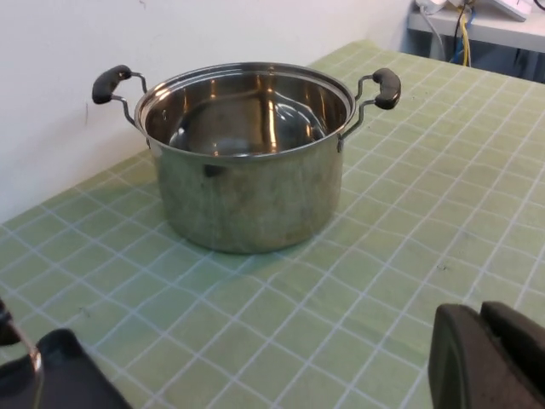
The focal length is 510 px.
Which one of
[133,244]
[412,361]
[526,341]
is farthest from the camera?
[133,244]

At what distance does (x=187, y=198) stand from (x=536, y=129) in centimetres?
48.7

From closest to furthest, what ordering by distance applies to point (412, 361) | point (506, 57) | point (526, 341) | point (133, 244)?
point (526, 341) < point (412, 361) < point (133, 244) < point (506, 57)

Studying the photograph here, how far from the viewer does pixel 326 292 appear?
19.15 inches

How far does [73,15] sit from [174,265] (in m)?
0.30

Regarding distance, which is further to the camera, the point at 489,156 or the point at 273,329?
the point at 489,156

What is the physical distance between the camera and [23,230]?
1.968ft

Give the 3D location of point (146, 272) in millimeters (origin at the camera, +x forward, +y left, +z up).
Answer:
(528, 126, -63)

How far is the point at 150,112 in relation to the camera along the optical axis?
558 mm

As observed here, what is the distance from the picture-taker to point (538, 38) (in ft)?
3.38

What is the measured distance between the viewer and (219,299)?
490mm

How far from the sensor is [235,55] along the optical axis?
0.79 meters

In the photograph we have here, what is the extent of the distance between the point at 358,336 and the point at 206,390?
13.5 centimetres

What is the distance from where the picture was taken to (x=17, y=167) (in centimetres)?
59.3

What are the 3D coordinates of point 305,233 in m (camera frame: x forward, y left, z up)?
(0.530, -0.037, -0.023)

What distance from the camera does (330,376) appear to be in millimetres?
415

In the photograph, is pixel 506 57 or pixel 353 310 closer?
pixel 353 310

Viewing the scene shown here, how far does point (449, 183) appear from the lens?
2.007 ft

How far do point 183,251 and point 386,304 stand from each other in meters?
0.22

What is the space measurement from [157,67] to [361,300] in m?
0.42

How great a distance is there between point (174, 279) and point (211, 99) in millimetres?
235

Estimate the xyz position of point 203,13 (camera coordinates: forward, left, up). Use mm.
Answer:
(717, 91, 274)

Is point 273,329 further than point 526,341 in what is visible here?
Yes
